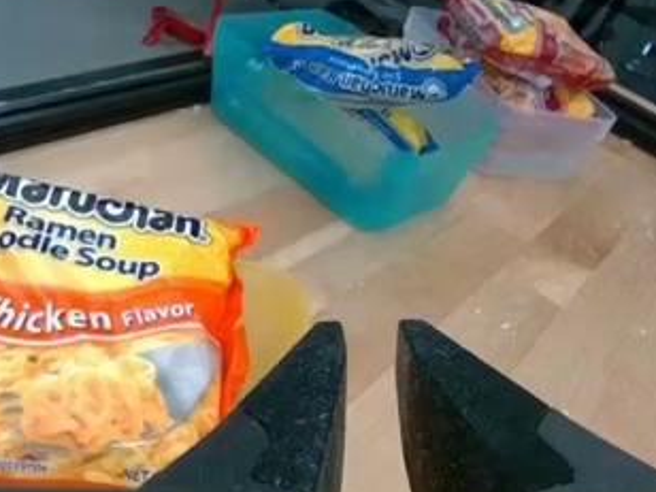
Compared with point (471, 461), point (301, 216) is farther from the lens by 0.362 m.
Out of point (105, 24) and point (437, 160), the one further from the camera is point (105, 24).
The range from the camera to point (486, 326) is 0.409 m.
